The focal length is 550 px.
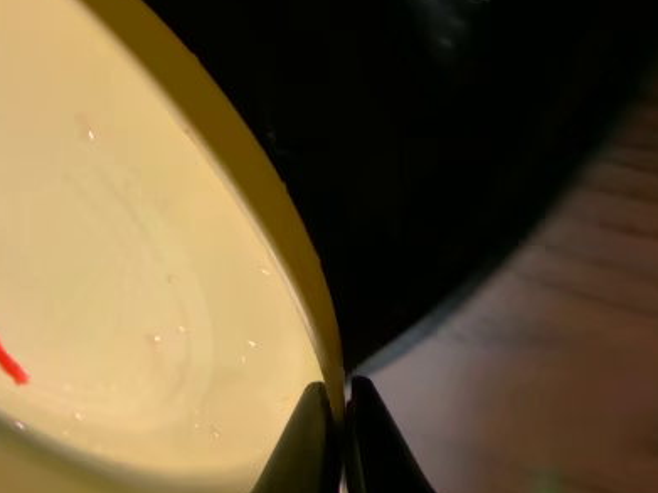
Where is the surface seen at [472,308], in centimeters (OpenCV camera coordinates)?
(3.2, 1.4, 12.4)

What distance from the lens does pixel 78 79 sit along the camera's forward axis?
0.305 feet

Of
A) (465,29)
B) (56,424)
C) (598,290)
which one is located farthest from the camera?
(56,424)

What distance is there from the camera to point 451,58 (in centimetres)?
8.4

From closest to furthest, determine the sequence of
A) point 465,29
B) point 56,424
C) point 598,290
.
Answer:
1. point 465,29
2. point 598,290
3. point 56,424

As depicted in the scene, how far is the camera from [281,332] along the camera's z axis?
0.364 feet

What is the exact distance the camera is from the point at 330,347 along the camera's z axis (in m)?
0.09

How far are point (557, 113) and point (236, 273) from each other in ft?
0.21

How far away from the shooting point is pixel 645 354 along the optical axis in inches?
4.76

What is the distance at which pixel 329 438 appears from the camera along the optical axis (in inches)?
3.03

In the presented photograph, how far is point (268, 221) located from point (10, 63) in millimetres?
57

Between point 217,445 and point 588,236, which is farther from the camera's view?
point 217,445

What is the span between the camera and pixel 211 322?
0.12 meters

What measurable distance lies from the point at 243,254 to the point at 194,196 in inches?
0.56

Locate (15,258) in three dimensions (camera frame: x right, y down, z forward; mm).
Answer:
(-78, 3, 134)

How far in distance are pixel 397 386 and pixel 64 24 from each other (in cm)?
11.8

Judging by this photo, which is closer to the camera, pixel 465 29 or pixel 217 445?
pixel 465 29

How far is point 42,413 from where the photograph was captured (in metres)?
0.17

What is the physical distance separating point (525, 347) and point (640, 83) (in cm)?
6.8

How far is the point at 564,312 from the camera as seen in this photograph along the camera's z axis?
118mm

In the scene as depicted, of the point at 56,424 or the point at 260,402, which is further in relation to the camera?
the point at 56,424

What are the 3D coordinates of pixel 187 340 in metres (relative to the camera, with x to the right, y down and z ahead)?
(-0.033, 0.022, 0.128)

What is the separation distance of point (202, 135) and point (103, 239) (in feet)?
0.16
